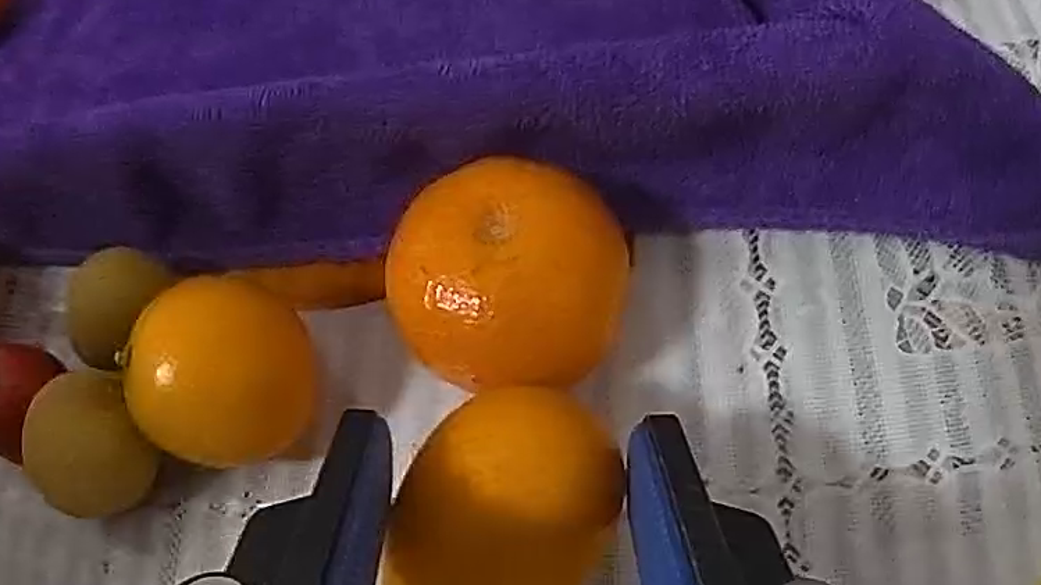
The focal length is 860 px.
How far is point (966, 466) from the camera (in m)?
0.127
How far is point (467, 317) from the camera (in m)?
0.132
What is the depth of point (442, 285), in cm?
13.3
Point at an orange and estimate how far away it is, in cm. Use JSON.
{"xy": [510, 261], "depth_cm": 13.1}
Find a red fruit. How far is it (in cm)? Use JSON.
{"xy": [2, 381], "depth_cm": 14.6}
